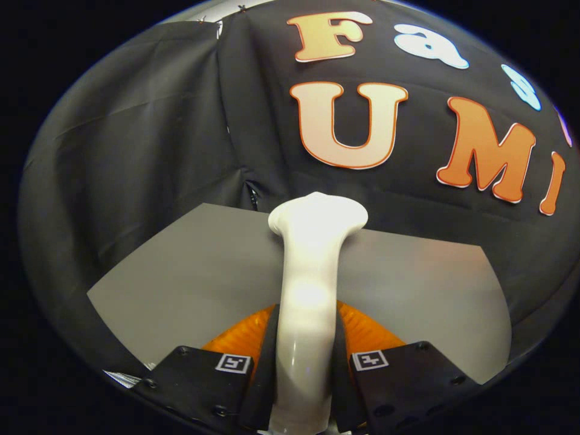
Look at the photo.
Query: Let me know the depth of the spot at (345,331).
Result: Close to 0.091 metres.
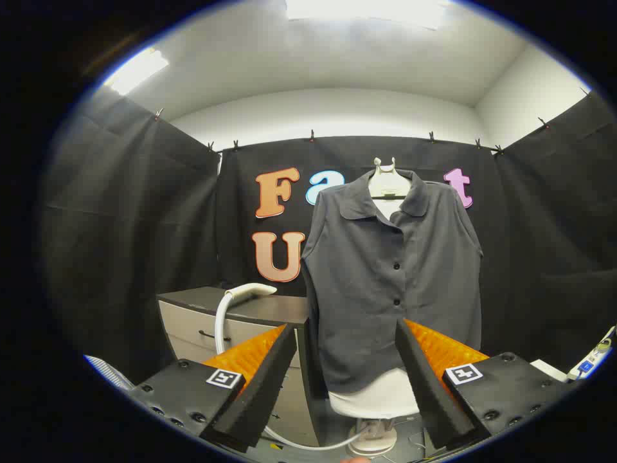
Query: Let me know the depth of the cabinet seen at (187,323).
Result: Close to 0.523 metres.
